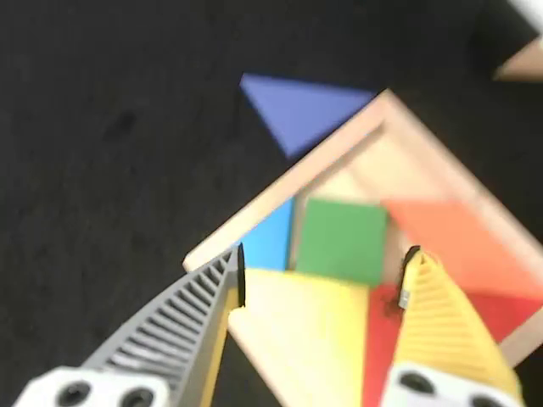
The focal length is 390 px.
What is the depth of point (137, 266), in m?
0.189
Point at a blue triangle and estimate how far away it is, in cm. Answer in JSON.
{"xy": [266, 245], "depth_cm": 17.6}
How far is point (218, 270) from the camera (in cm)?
11.7
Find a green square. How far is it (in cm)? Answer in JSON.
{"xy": [342, 245], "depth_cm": 17.1}
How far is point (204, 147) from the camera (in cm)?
19.3
